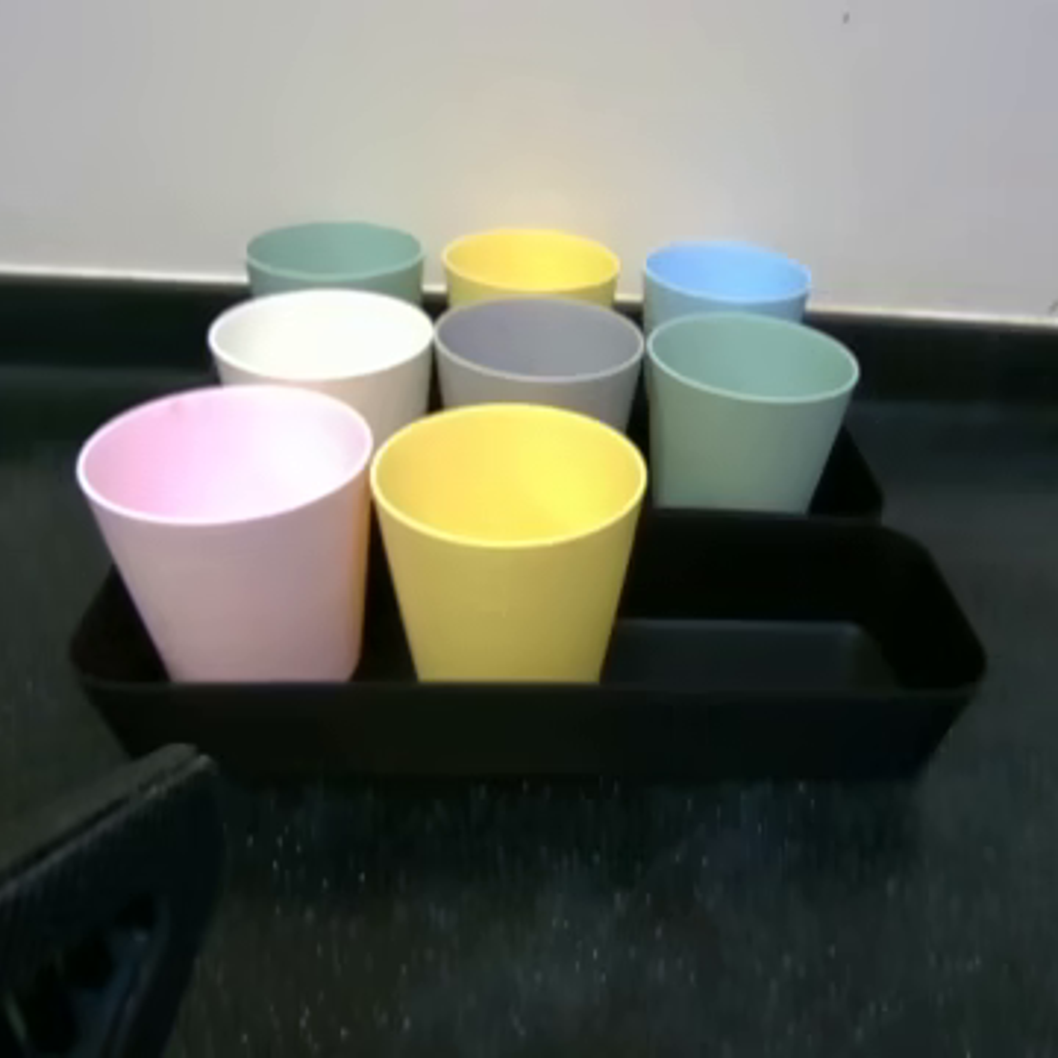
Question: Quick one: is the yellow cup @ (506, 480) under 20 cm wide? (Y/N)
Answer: Y

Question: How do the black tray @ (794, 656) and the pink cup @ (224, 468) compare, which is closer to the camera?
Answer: That's the pink cup.

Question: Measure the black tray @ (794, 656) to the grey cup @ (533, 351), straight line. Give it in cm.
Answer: Roughly 15.1 cm in a straight line.

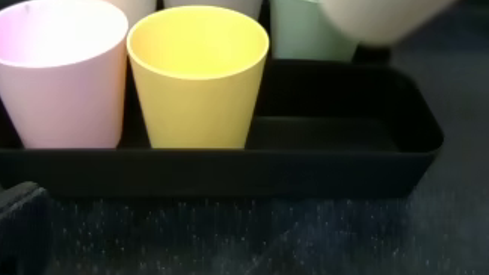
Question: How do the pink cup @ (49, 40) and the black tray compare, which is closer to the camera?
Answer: That's the pink cup.

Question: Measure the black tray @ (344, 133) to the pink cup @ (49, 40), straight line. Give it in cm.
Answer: Roughly 19.8 cm in a straight line.

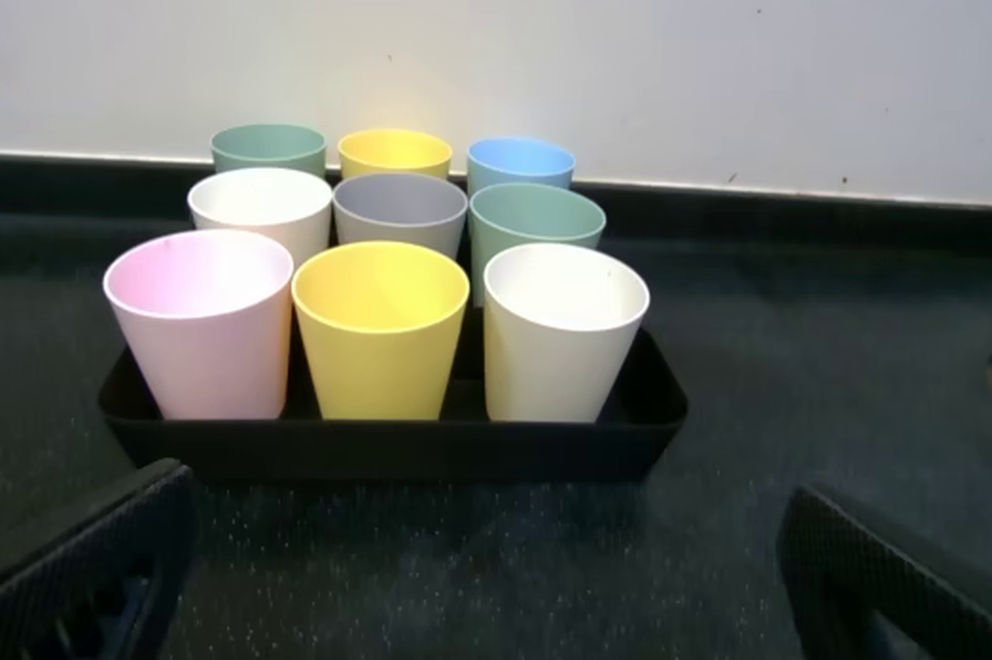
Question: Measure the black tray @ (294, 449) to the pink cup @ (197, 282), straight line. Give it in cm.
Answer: Roughly 9.2 cm in a straight line.

